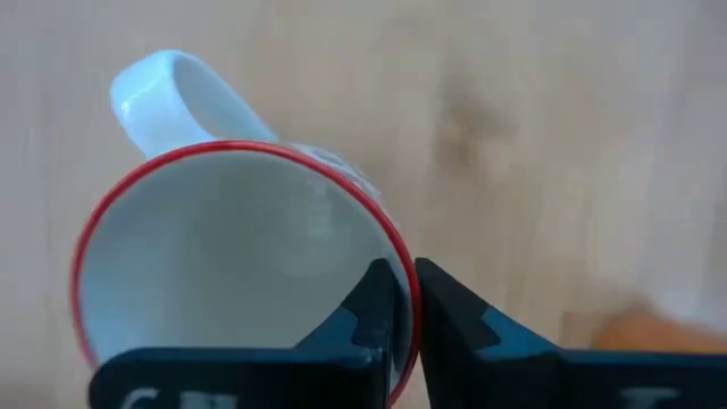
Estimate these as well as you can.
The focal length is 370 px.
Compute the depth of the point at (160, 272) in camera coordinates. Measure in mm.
106

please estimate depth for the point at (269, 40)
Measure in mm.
177

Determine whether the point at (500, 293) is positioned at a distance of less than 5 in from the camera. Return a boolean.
false

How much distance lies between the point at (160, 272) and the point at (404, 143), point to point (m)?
0.131

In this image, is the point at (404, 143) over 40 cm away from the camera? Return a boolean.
false

